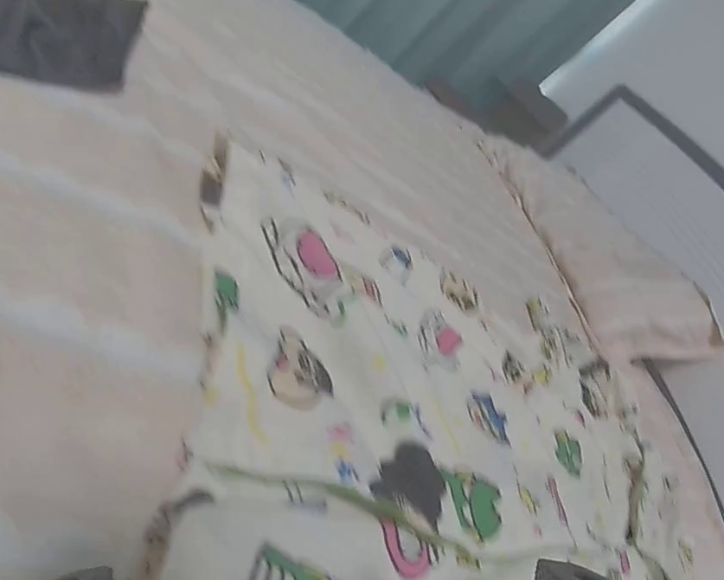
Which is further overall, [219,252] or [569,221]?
[569,221]

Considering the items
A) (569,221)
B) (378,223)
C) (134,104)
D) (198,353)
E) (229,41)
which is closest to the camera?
(198,353)

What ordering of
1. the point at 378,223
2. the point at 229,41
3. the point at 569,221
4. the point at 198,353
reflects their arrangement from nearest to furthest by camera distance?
the point at 198,353, the point at 378,223, the point at 229,41, the point at 569,221

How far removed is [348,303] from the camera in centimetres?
23.7

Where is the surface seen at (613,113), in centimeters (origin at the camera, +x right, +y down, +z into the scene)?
(79.4, -57.0, 130.2)

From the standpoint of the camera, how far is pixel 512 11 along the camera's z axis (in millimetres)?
1434

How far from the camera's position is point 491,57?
157.2 centimetres

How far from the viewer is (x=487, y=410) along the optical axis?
0.30 m

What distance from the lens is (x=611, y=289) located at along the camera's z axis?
2.460 ft

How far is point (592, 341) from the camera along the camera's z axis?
2.299ft

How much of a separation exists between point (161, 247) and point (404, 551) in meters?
0.17

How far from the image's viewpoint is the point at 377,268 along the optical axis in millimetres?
318

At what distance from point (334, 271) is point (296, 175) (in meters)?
0.11

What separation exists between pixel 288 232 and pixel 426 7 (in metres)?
1.45

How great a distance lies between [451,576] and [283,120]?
1.214 ft

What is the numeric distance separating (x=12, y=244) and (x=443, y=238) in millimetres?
398

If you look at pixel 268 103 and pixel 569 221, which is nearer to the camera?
pixel 268 103

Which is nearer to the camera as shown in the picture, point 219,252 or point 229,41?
point 219,252

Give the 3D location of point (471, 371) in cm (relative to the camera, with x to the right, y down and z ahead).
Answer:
(8.0, 5.8, 31.9)

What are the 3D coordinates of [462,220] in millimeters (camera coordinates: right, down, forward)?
(129, -91, 577)

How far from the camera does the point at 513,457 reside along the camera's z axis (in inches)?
11.30

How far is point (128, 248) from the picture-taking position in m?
0.18

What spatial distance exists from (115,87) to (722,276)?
1197 mm
